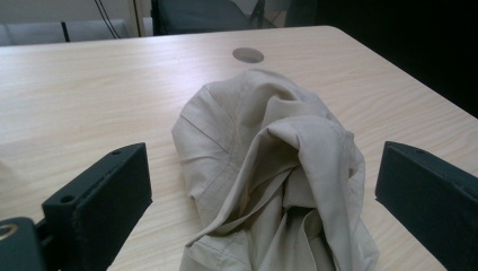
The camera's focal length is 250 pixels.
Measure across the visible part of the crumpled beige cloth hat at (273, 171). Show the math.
Physical size ≈ 13.4 cm
Endpoints: (184, 176), (364, 167)
Size in the image = √((364 - 184)² + (176 - 167)²) = 180 px
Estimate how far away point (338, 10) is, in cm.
121.4
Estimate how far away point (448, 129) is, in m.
0.31
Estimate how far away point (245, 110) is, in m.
0.14
